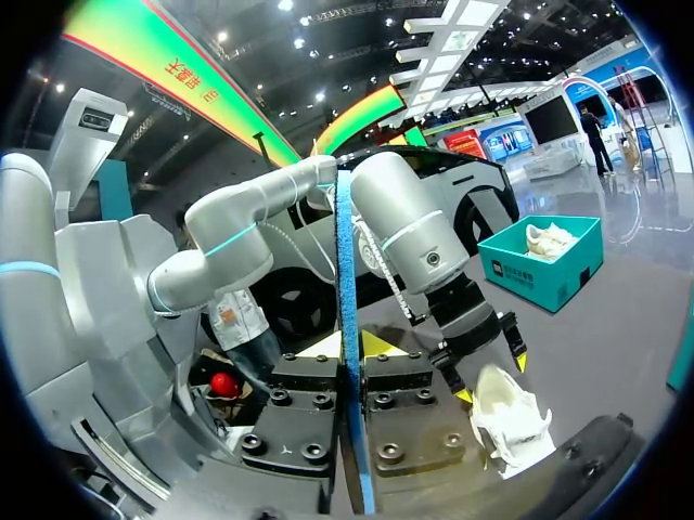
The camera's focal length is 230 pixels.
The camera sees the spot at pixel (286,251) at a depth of 2.67 m.
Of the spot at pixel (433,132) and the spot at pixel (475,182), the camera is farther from the spot at pixel (433,132).
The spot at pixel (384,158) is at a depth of 0.28 m.
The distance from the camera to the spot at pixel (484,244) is 0.71 m.
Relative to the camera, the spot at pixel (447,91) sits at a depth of 5.63 m.
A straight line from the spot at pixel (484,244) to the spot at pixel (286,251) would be 2.30 m long.
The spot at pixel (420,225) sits 0.26 m from the camera.
